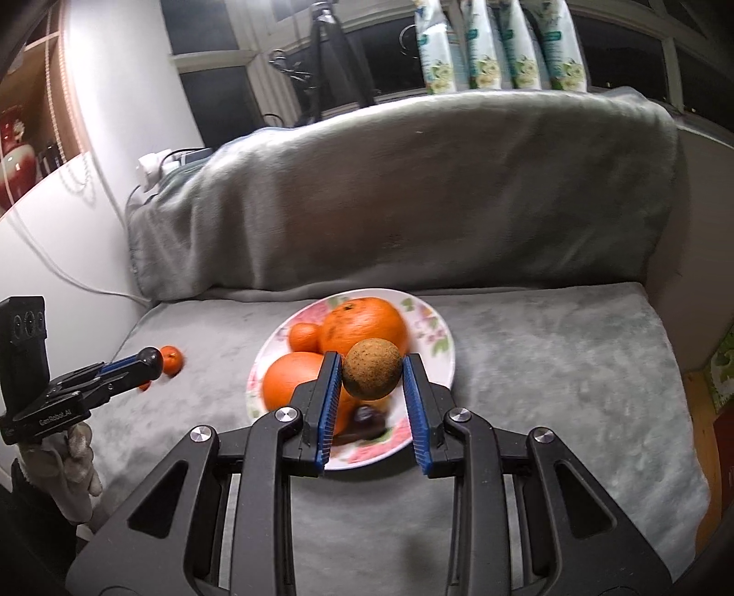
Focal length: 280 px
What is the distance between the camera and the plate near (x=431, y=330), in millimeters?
231 mm.
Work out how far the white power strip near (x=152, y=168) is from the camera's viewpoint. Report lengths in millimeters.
324 mm.
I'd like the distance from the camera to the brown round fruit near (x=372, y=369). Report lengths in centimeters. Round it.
12 cm.
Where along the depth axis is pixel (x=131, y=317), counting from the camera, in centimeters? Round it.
45 cm.
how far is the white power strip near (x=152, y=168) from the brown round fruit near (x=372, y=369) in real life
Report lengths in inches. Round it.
18 in.
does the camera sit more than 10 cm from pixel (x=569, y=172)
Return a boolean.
True
